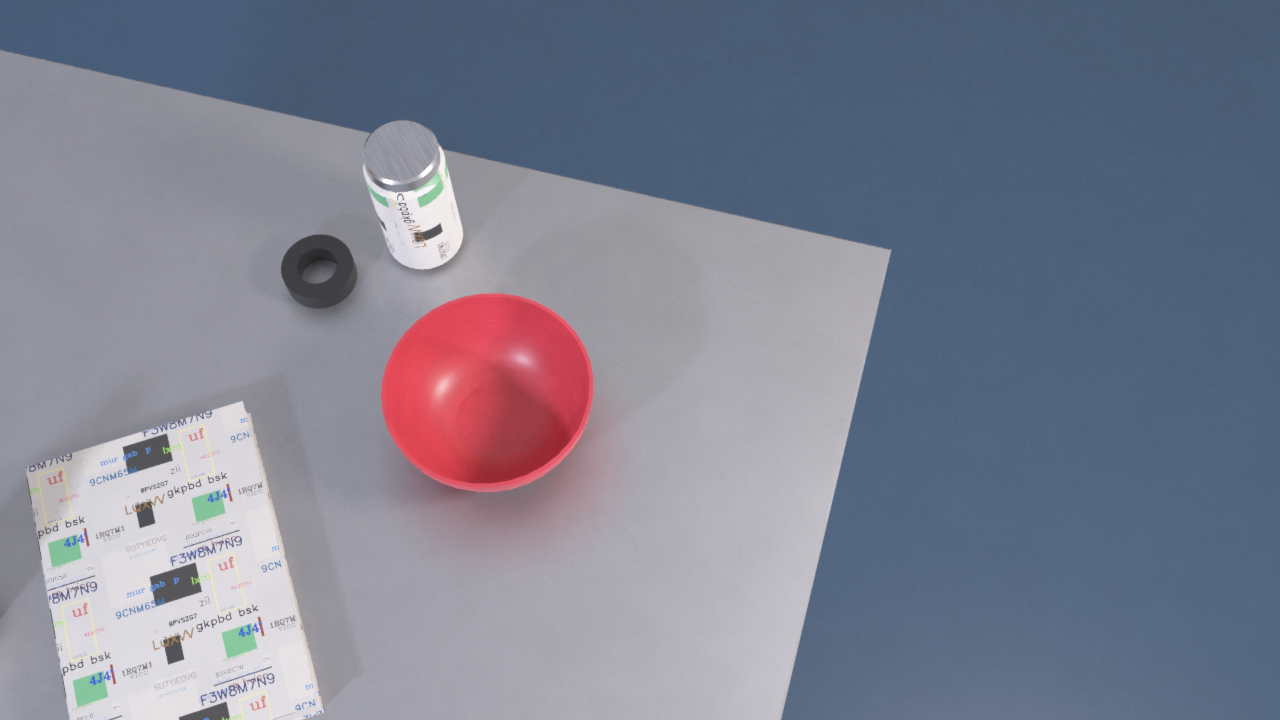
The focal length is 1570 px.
Question: depth check: the jar at pixel [412, 194] beyond the point at [1011, 158]? Answer yes or no.
Answer: no

Question: The point at [521, 444] is less than 2 m from camera, true? Answer yes or no.
Answer: yes

Question: what depth is the point at [914, 519] at
Use a full sentence.
Answer: The z-distance from the camera to the point at [914, 519] is 2.11 m.

Question: Work out how far the point at [1052, 207] is from the camera's viewpoint. Use a full sentence.
Answer: From the look of it, the point at [1052, 207] is 2.31 m from the camera.

